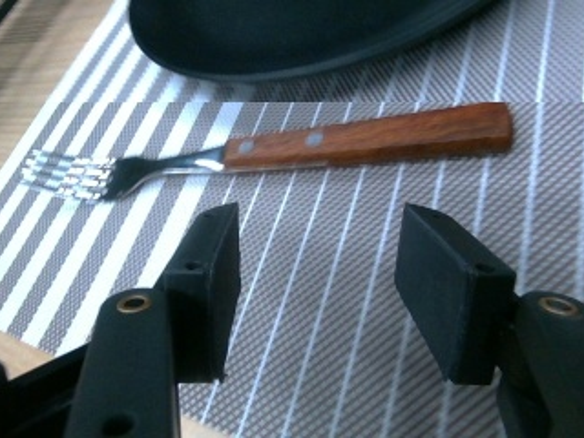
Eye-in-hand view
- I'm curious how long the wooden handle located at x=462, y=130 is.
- 103 mm.
